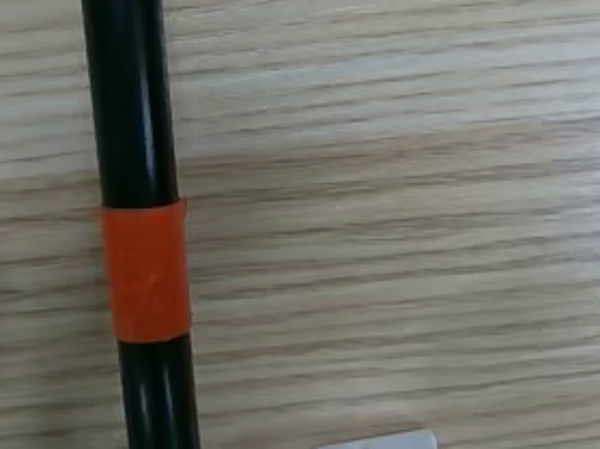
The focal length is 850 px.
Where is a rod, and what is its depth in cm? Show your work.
Pixel: (125, 48)
Edge pixels: (103, 243), (180, 236)
Size in pixels = sqrt((180 - 103)^2 + (243 - 236)^2) = 77 px
Real size: about 1.2 cm
Distance from the camera = focal length * real size / size in pixels = 850 * 1.2 / 77 = 13.2 cm
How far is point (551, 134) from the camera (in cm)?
16.4
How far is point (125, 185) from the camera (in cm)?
12.8
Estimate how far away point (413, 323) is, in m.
0.172
